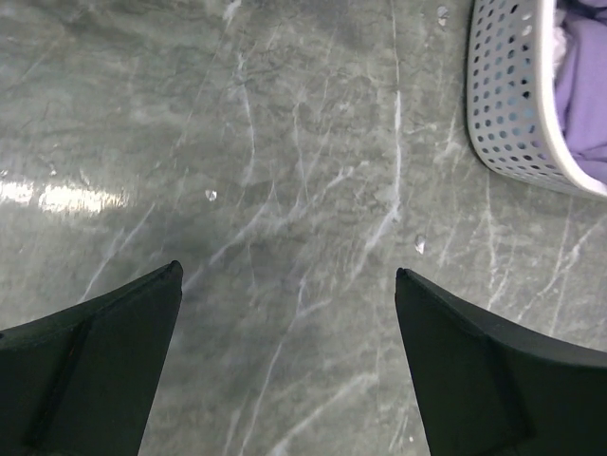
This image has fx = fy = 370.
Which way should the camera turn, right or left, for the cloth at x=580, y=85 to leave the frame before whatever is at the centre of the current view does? left
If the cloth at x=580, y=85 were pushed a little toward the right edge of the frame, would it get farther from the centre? yes
